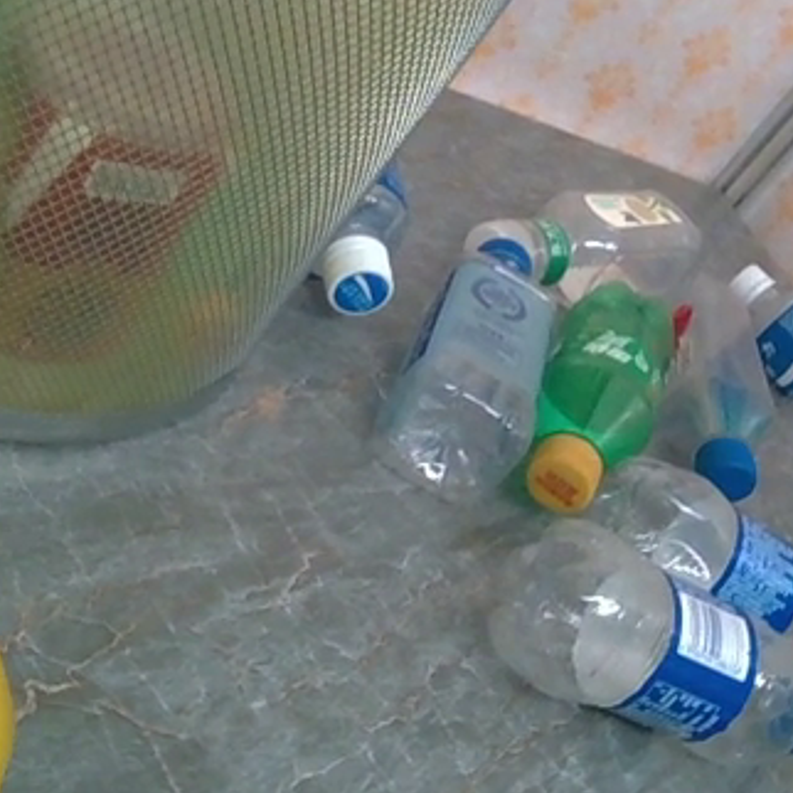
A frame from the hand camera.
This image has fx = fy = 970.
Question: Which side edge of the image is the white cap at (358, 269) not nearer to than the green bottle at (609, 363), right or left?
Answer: right

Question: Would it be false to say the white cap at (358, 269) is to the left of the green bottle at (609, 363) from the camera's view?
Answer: no

